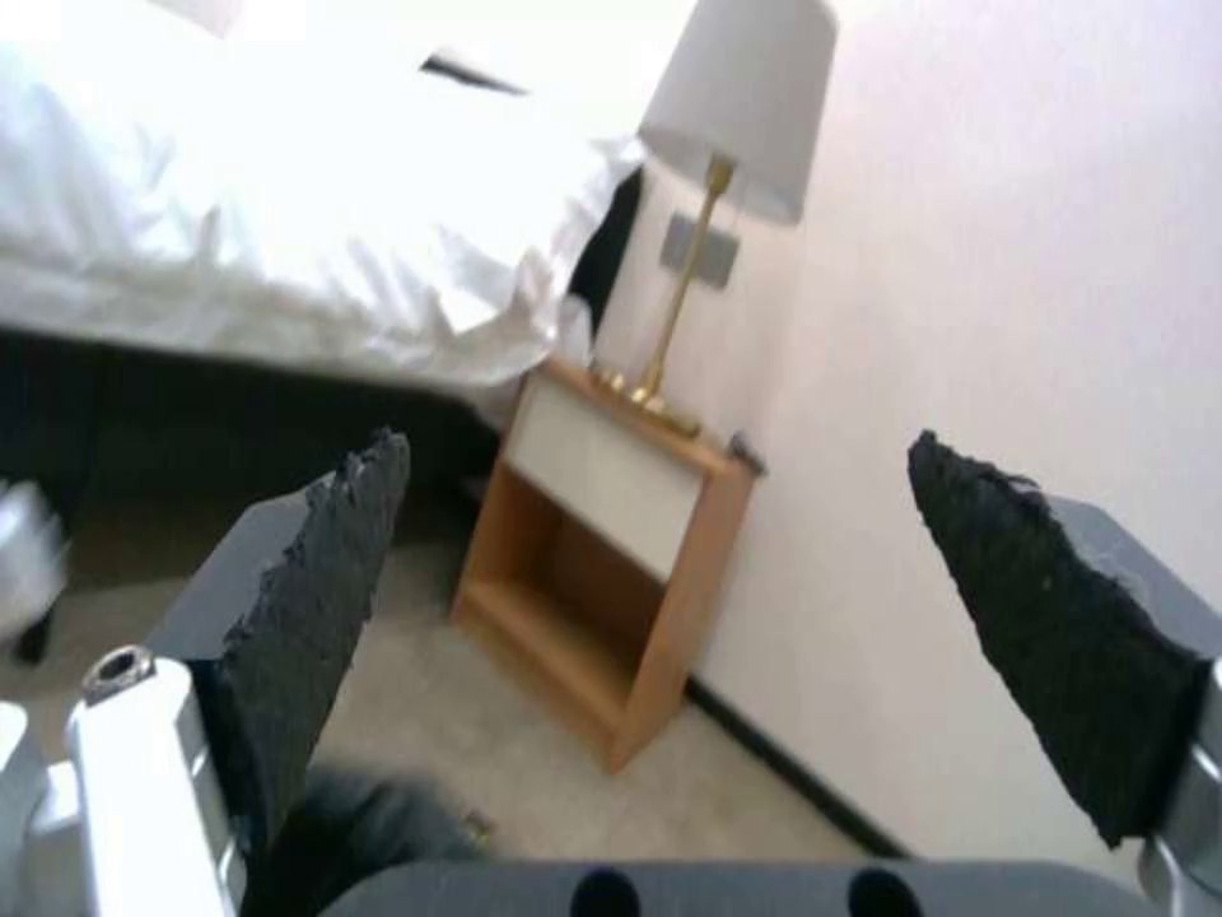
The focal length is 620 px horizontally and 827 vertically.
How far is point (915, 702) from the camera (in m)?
1.17
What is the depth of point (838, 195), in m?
1.29
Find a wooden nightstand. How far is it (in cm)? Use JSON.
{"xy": [609, 520], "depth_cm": 103.5}
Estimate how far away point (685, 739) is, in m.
1.24
